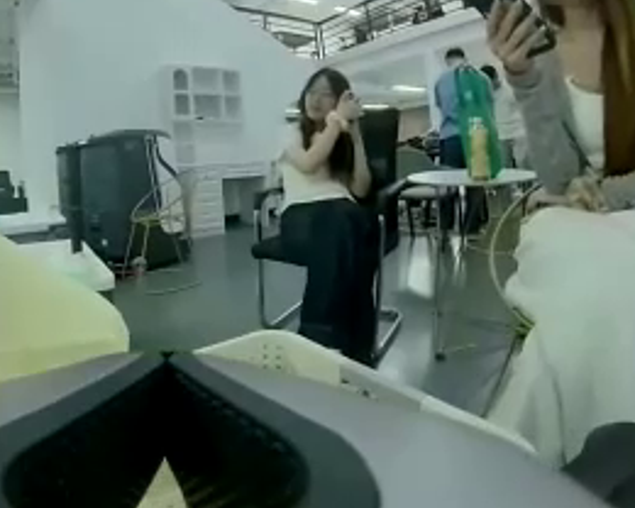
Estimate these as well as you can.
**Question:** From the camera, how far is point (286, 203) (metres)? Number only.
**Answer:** 1.53

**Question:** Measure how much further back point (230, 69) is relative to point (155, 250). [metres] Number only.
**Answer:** 1.50

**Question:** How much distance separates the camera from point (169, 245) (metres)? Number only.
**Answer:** 2.52

